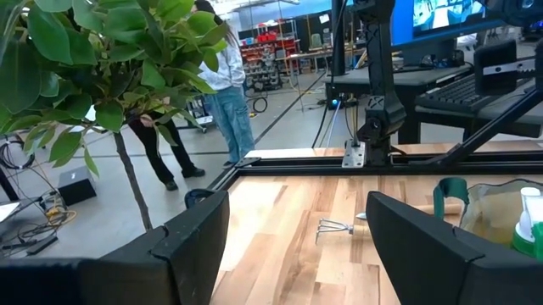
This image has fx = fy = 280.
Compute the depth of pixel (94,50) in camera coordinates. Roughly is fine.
about 196 millimeters
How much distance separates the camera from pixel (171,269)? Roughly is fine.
about 61 millimeters
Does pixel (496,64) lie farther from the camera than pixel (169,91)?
yep
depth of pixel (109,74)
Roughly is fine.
about 225 millimeters
